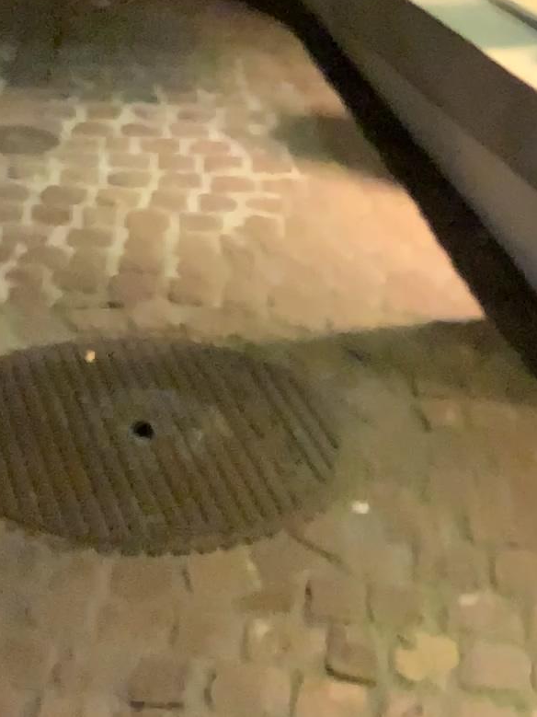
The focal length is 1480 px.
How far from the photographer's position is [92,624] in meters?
1.96

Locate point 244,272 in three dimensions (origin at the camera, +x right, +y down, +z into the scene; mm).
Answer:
(-49, -169, 2990)

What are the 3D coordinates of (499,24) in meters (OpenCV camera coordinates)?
(0.51, -0.73, 3.39)

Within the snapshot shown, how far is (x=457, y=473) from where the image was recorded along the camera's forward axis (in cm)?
237

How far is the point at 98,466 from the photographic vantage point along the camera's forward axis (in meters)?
2.32

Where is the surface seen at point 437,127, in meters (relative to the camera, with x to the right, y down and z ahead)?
(0.38, -0.52, 3.45)

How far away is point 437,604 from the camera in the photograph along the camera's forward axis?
204 centimetres

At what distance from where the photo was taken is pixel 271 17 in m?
4.70

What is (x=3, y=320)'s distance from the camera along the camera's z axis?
2737 mm

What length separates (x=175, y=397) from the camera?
2.54m

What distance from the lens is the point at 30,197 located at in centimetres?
323

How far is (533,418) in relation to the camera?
2.54m
